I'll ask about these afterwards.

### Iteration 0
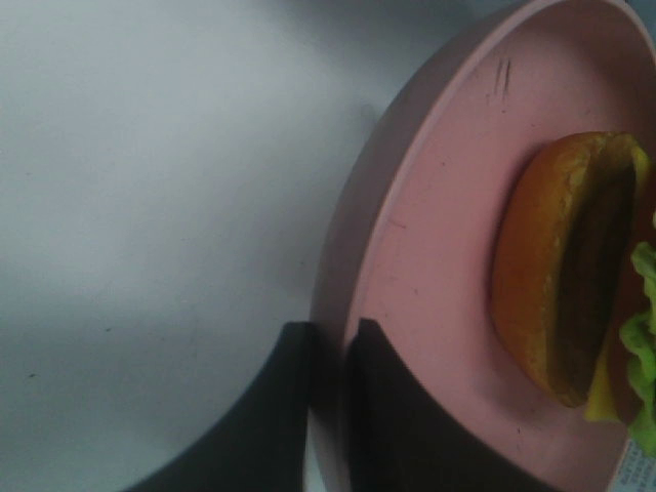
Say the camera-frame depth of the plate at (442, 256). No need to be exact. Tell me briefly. Its depth is about 0.15 m.
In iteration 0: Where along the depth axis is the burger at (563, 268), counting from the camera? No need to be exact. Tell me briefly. I'd estimate 0.15 m.

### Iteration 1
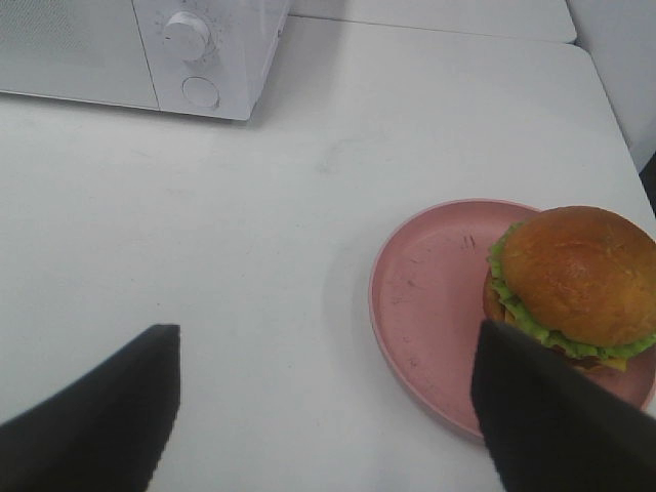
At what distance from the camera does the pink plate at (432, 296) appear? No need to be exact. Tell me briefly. It's about 0.41 m away.
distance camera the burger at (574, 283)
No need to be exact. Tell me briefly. About 0.32 m.
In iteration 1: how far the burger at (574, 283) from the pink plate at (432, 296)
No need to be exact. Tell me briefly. Looks like 0.12 m.
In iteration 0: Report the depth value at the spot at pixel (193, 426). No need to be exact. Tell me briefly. Close to 0.27 m.
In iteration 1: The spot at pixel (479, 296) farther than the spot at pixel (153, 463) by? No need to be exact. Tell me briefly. The spot at pixel (479, 296) is farther by 0.31 m.
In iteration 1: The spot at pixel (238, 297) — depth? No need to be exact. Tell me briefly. The camera is 0.41 m from the spot at pixel (238, 297).
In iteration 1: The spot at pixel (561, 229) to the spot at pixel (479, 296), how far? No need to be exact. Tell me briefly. It's about 0.10 m.
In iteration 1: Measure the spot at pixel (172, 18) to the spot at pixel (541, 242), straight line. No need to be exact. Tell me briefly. Around 0.34 m.
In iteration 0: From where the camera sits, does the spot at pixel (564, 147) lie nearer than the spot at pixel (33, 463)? Yep
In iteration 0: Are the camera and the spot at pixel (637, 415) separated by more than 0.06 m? Yep
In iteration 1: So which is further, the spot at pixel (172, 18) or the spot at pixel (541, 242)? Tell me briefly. The more distant is the spot at pixel (172, 18).
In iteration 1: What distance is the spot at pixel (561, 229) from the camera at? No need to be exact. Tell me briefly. 0.33 m from the camera.
